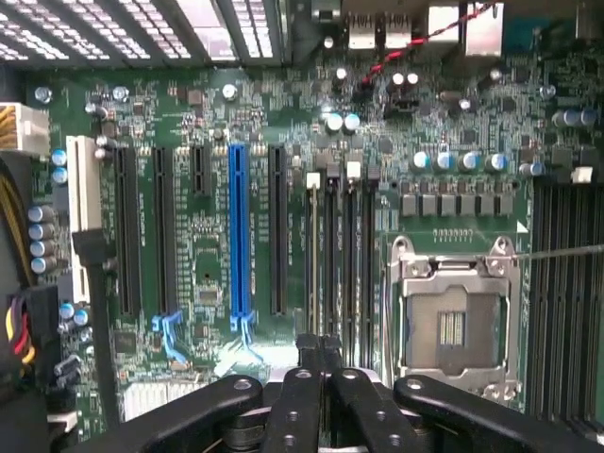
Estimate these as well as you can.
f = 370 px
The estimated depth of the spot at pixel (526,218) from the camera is 203 mm.
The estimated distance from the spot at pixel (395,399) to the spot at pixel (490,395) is 140 mm.
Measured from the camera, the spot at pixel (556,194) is 198 mm away.
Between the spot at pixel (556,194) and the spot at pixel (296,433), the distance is 194 mm.
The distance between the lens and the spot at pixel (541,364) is 207 mm.
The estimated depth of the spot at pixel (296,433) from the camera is 76 mm.
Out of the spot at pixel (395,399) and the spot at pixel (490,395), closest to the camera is the spot at pixel (395,399).
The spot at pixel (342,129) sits 199 mm from the camera.
